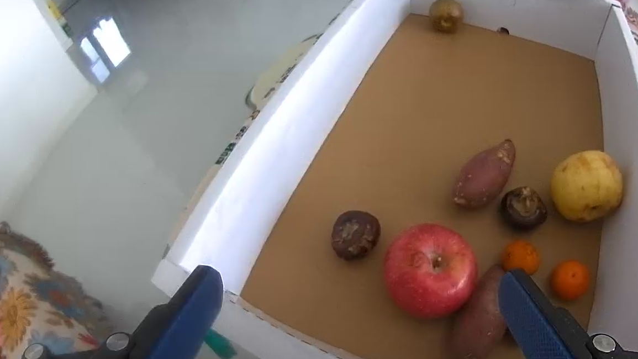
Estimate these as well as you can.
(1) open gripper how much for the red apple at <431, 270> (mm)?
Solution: 65 mm
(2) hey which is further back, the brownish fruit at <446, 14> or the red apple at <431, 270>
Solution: The brownish fruit
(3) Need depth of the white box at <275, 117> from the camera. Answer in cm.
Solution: 24.5 cm
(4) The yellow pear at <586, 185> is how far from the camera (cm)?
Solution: 22.1 cm
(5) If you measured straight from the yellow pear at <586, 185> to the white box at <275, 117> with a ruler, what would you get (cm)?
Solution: 24.4 cm
